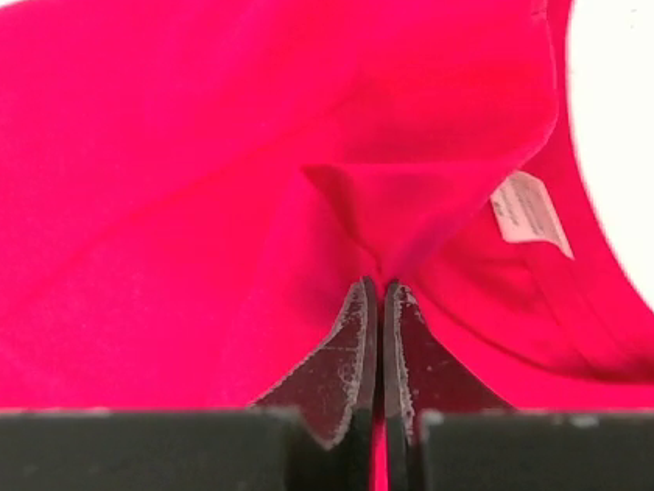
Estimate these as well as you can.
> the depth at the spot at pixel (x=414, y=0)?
7 in
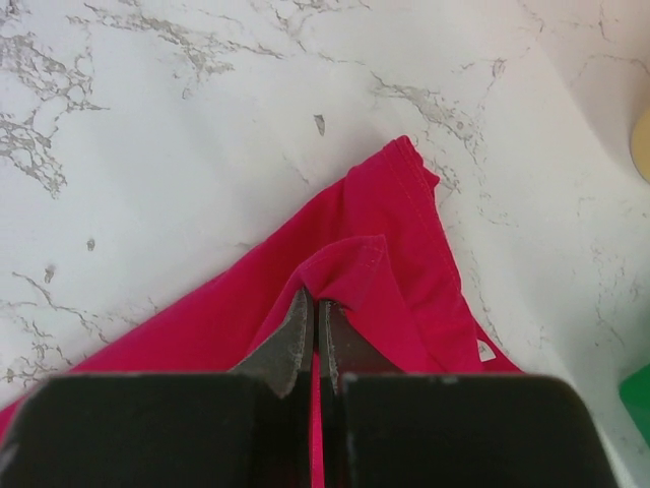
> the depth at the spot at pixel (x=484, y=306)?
9 in
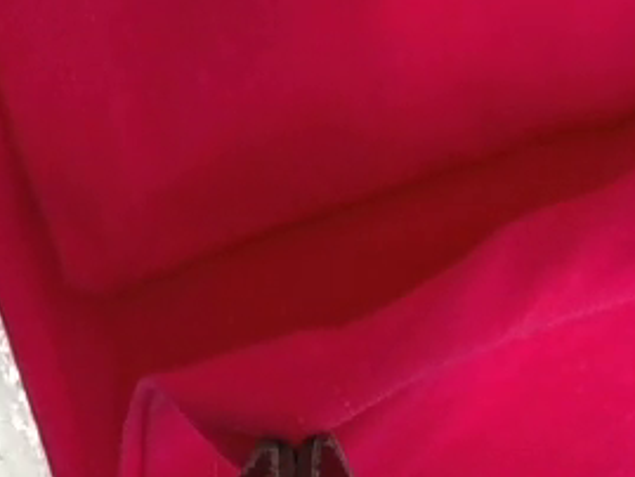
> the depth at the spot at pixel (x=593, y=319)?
9 in
